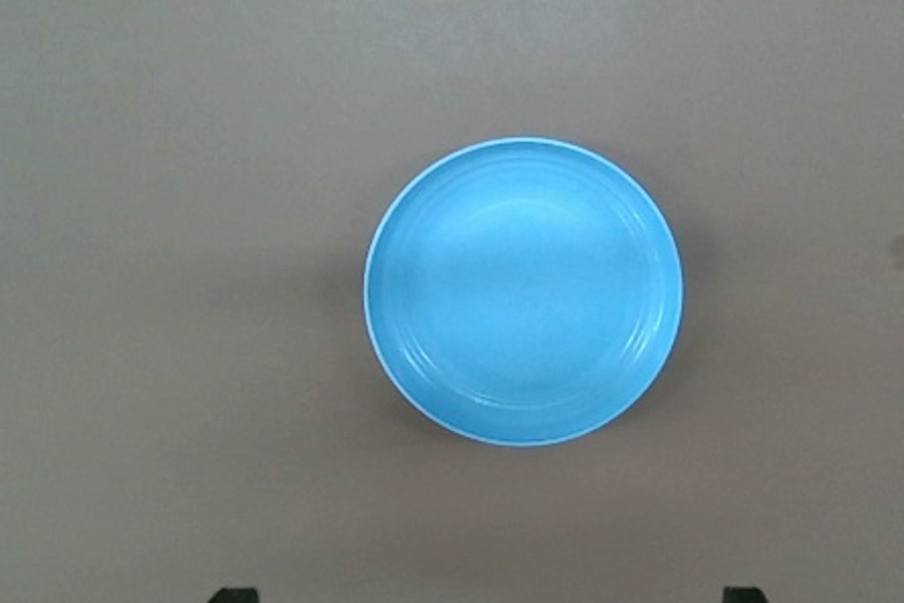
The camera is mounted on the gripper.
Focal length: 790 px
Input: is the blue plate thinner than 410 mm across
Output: yep
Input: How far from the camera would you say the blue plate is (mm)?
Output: 501 mm
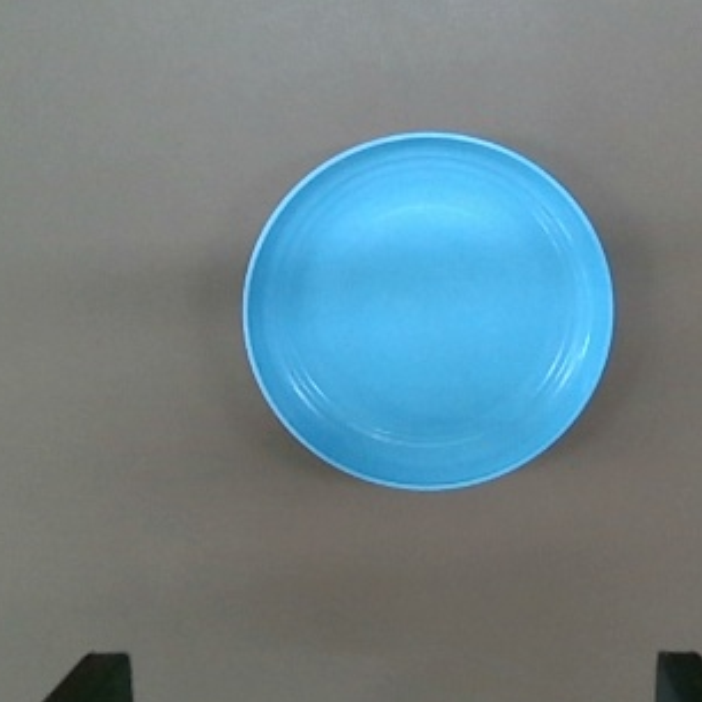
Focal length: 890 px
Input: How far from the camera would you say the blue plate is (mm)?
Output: 490 mm
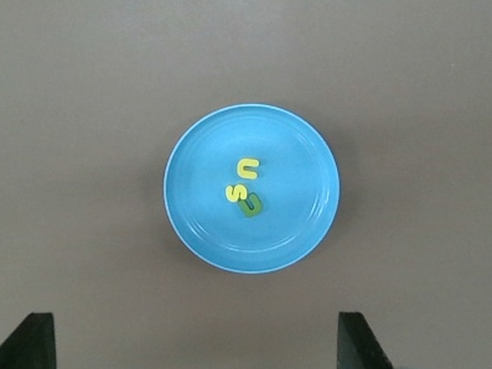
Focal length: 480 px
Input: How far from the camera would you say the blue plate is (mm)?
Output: 564 mm
